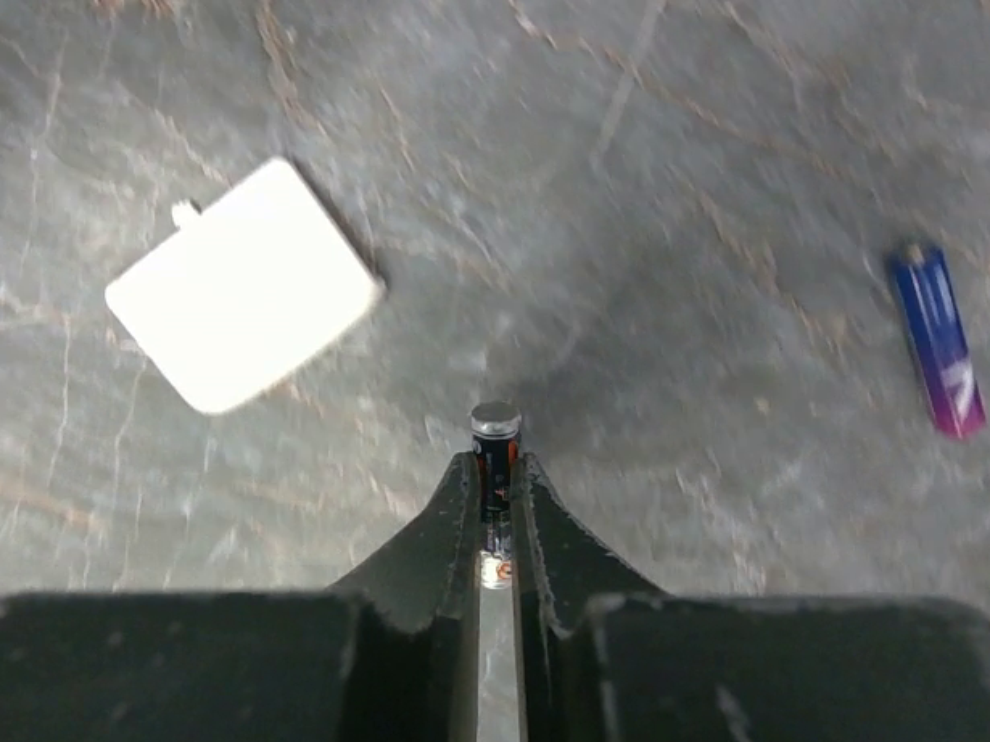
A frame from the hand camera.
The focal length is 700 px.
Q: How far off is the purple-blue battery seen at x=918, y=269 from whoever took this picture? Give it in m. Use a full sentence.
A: Relative to the camera, the purple-blue battery seen at x=918, y=269 sits at a depth of 0.140 m.
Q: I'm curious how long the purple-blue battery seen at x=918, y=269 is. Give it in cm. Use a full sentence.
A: The length of the purple-blue battery seen at x=918, y=269 is about 4.5 cm.
